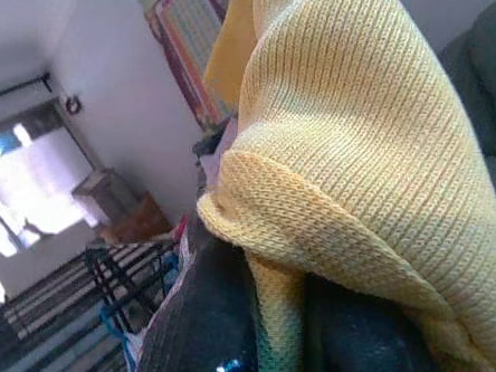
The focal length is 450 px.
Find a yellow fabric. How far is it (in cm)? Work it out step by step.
Pixel: (352, 182)
Opposite edges: (236, 244), (491, 188)
Span in the image = sqrt((491 - 236)^2 + (244 - 188)^2) = 261 px
Real span: about 4.0 cm
Distance = focal length * real span / span in the image = 450 * 4.0 / 261 = 6.9 cm
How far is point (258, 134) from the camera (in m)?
0.076
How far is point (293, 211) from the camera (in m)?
0.063
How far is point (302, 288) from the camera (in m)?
0.065
